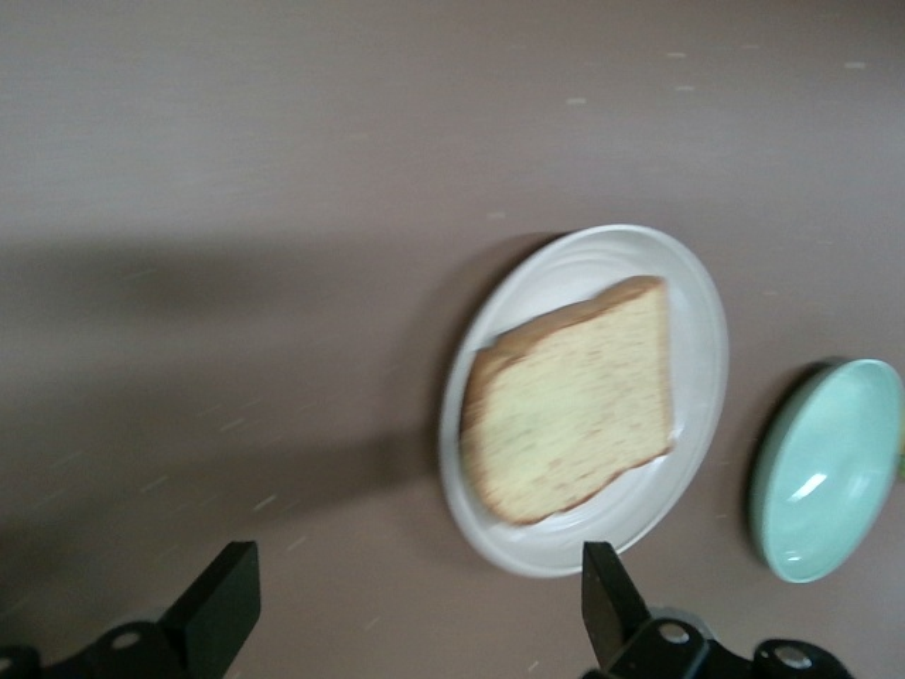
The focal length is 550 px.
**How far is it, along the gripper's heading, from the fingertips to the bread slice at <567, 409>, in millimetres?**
Roughly 139 mm.

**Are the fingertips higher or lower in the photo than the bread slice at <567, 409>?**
The fingertips are lower in the photo.

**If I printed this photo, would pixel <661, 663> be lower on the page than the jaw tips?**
Yes.

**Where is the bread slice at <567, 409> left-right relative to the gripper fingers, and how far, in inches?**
Best guess: 2.8 in to the right.

